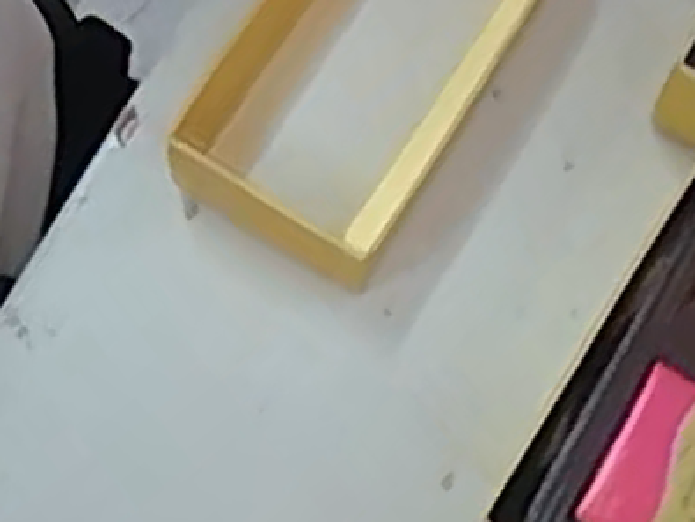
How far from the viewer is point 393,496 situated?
0.316 m

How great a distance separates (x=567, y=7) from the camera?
14.07 inches

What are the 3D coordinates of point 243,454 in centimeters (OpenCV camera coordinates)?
(-2.4, 4.5, 31.6)

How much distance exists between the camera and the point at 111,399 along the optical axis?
0.319 m

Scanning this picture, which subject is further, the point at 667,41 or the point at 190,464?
the point at 667,41

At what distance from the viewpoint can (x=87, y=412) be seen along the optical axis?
31.9 centimetres

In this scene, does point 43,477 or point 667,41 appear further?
point 667,41

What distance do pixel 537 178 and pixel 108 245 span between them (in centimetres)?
10.9

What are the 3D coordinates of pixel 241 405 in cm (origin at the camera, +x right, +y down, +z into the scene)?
(-2.5, 3.4, 31.9)

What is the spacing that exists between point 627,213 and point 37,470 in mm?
157

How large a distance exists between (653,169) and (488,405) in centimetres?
7.6

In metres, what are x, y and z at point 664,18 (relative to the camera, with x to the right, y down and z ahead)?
(0.085, -0.065, 0.355)

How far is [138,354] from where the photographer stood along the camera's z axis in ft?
1.057

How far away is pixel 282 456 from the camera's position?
1.040ft

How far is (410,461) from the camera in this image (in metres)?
0.320

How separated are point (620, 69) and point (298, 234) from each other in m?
0.097

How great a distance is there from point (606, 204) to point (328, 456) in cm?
9.5

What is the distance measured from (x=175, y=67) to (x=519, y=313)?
108 mm

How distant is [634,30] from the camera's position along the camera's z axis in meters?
0.355

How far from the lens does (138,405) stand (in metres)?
0.319

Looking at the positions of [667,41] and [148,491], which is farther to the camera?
[667,41]
